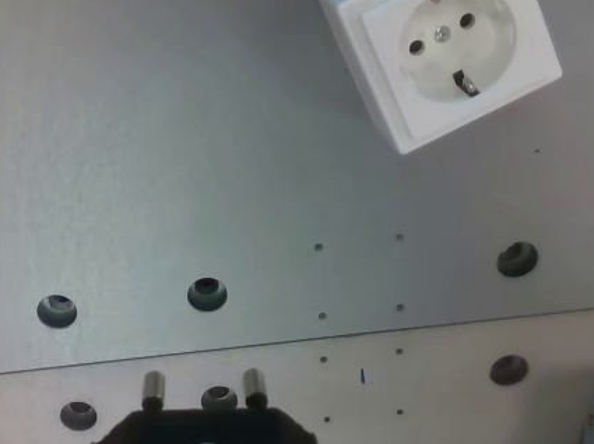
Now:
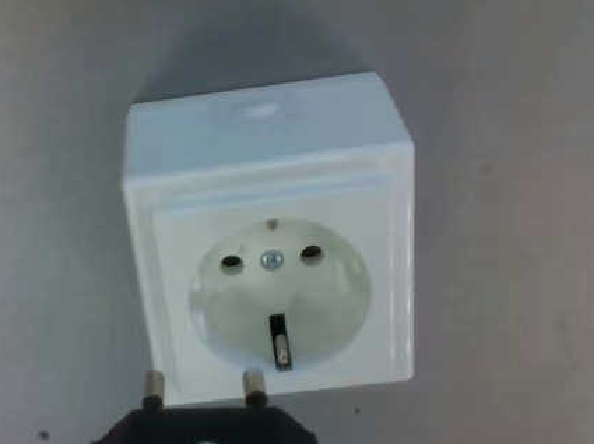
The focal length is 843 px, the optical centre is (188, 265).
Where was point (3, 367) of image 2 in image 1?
[279, 204]
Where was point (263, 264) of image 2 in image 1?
[437, 40]
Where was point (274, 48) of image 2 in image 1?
out of view
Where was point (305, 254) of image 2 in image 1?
[462, 24]
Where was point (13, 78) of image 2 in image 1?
out of view
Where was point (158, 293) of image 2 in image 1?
[379, 71]
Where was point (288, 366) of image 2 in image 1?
[476, 92]
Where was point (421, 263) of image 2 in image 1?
[543, 20]
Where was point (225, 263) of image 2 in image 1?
[412, 49]
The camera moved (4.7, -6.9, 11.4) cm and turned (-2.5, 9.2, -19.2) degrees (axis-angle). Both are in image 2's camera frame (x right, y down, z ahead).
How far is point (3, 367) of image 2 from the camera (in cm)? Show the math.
In image 1: (279, 204)
Lens distortion: small
Corrected for the turn = (279, 204) rotated by (2.5, -9.2, 19.2) degrees = (167, 179)
Disparity in y = 179 − 367 = -188 px
Pixels from centre = 179 − 265 = -86 px
Depth = (focal length × move down − pixels from centre × move ahead) ÷ disparity = (843 × (-6.9) − (-86) × 11.4) ÷ (-188) = (-5816.7 − (-980.4)) ÷ (-188) = -4836.3 ÷ (-188) = 25.7 cm
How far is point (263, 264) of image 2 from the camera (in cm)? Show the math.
In image 1: (437, 40)
Lens distortion: small
Corrected for the turn = (437, 40) rotated by (2.5, -9.2, 19.2) degrees = (363, 81)
Disparity in y = 81 − 264 = -183 px
Pixels from centre = 81 − 265 = -184 px
Depth = (focal length × move down − pixels from centre × move ahead) ÷ disparity = (843 × (-6.9) − (-184) × 11.4) ÷ (-183) = (-5816.7 − (-2097.6)) ÷ (-183) = -3719.1 ÷ (-183) = 20.3 cm
